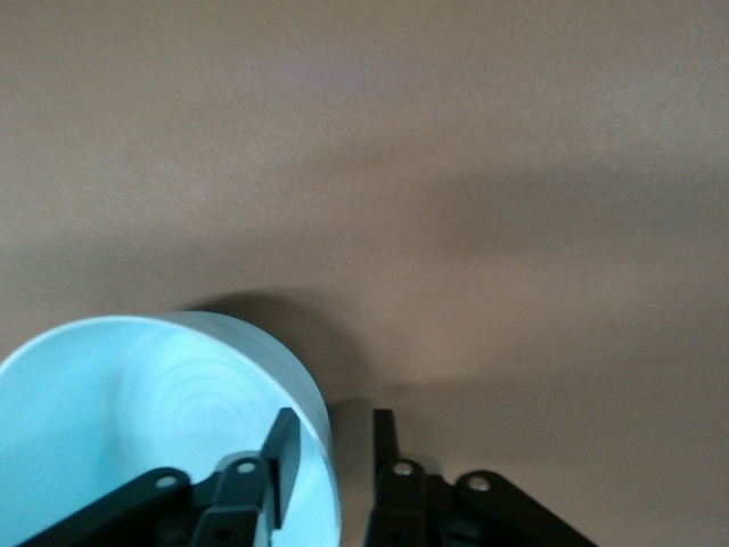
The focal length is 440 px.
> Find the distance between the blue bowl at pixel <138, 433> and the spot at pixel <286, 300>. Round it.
8 cm
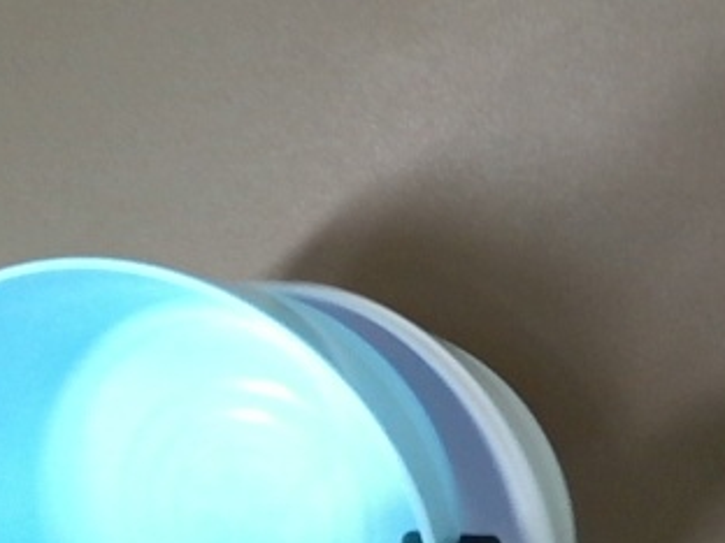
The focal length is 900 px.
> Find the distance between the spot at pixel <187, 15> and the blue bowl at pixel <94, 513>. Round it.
12 cm
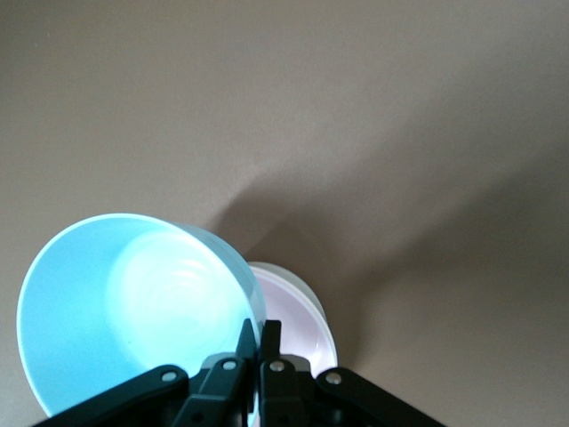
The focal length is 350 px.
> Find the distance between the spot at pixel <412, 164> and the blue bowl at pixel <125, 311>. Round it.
19 cm
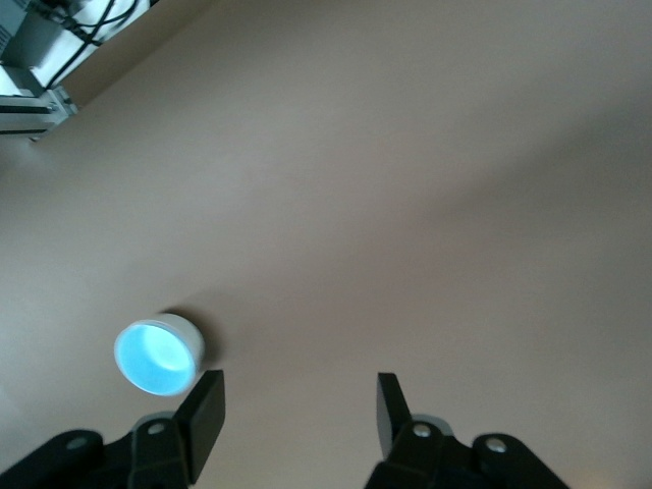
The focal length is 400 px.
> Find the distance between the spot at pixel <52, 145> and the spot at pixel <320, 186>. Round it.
39 cm
